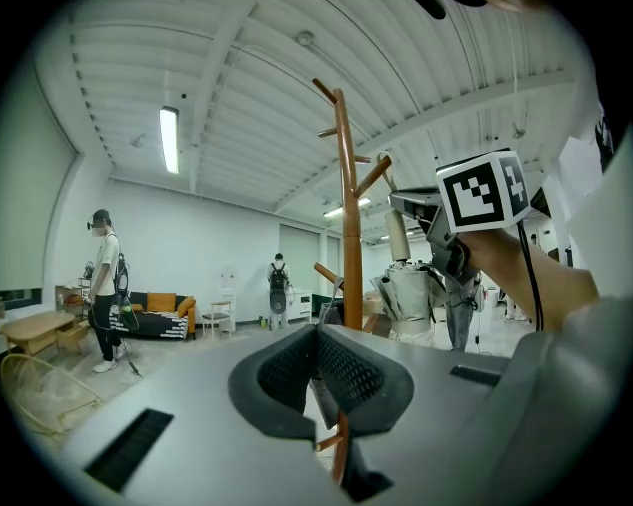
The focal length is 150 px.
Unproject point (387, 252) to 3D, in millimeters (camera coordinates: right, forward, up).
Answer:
(3199, 6421, 18)

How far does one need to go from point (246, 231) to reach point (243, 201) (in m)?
0.97

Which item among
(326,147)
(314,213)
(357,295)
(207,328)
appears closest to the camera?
(357,295)

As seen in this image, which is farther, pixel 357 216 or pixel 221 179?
pixel 221 179

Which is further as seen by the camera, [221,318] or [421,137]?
[221,318]

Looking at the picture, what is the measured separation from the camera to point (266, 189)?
156.16 inches

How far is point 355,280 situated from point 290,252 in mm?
5679

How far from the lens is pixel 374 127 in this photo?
2.00 m

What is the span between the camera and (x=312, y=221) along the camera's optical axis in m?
6.12

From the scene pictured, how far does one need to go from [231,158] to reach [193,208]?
213.1 centimetres

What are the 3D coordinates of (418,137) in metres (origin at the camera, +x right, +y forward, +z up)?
(1.859, 2.021, 2.112)

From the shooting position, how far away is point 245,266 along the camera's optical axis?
4556mm

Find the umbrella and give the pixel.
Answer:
(410, 296)

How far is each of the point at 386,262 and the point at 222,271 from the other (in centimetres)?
642.2

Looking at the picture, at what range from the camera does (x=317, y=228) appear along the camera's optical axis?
678.5 cm

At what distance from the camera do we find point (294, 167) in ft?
10.25

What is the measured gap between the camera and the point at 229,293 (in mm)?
4005

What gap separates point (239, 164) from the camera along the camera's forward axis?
2.85 metres
